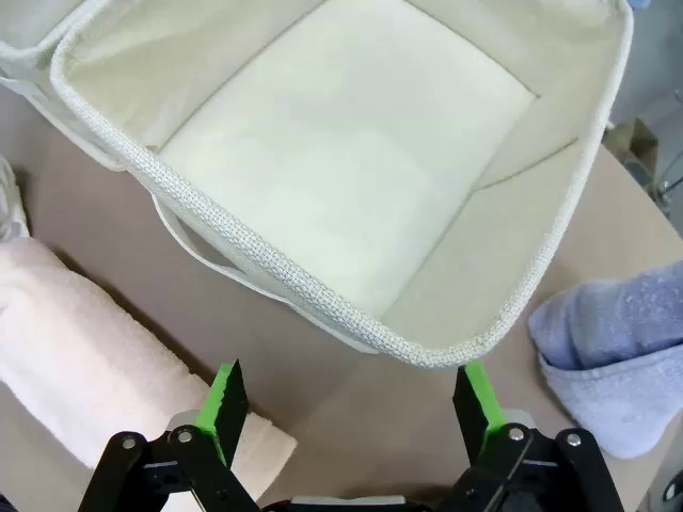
- How far off is point x=416, y=129 from whoever took this picture?
1: 0.280 metres
2: 0.995 metres
3: 0.652 metres
4: 0.427 metres
- 1
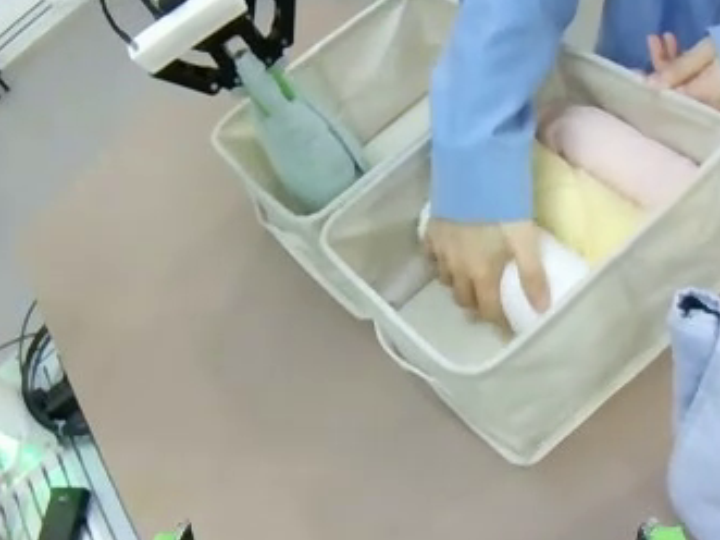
- How far off is point x=684, y=64 from whoever took this picture?
1: 0.398 metres
2: 0.565 metres
- 2
